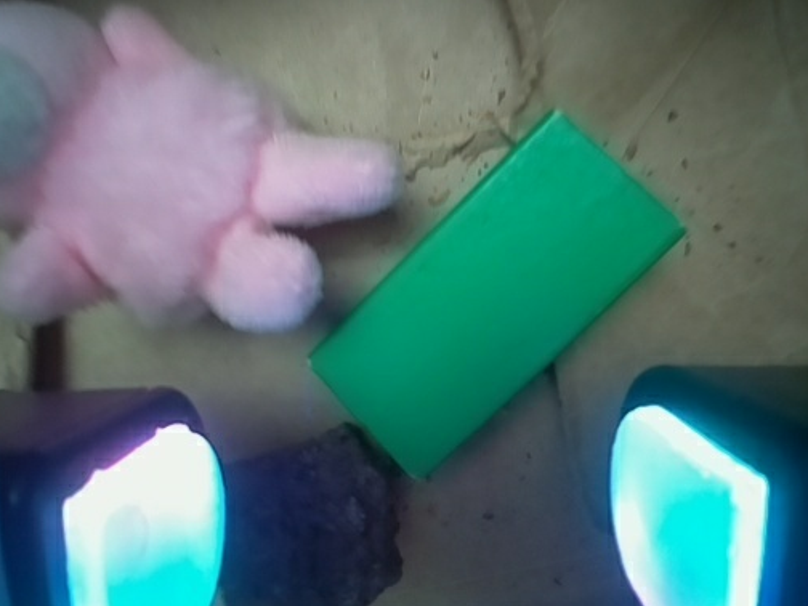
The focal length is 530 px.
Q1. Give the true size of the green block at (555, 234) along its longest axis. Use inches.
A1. My estimate is 2 inches.

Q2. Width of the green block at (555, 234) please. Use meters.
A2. Around 0.03 meters, I'd say.

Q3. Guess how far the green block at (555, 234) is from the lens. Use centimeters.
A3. The camera is 8 centimeters from the green block at (555, 234).

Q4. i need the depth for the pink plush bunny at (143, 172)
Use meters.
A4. About 0.07 meters from the camera.

